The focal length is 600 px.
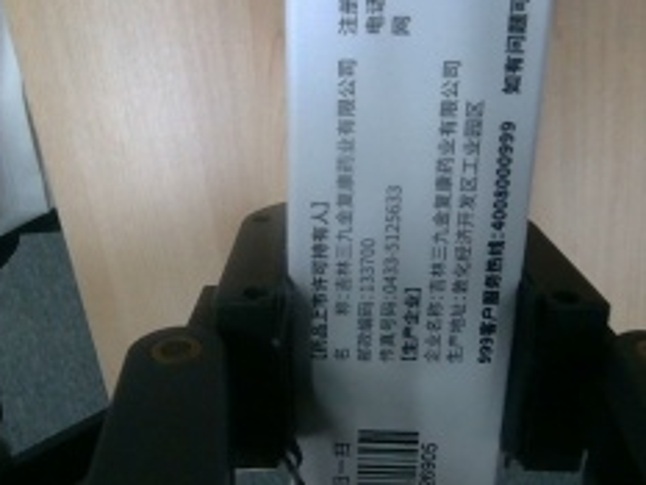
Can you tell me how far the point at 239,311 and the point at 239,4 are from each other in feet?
0.762

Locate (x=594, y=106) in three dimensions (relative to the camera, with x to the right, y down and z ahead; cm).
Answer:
(13.0, -6.5, 28.6)

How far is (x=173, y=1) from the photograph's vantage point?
0.898ft

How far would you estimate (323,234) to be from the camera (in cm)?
7.8

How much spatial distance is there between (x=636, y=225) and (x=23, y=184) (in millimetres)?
349

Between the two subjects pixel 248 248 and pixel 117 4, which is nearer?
pixel 248 248

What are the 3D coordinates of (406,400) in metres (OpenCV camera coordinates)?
(0.012, 0.022, 0.086)

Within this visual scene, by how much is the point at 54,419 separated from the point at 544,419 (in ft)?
3.868

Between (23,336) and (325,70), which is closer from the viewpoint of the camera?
(325,70)

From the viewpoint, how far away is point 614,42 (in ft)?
0.905

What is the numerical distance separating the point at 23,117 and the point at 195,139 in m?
0.116

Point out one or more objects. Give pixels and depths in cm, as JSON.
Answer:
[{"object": "carton", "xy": [408, 173], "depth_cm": 7.6}]

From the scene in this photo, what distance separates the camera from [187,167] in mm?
301

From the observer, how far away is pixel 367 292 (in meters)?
0.081

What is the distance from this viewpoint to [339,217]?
7.8 centimetres

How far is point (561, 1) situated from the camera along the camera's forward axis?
0.270m

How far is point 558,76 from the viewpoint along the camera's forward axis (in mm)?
282

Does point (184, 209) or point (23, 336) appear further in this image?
point (23, 336)
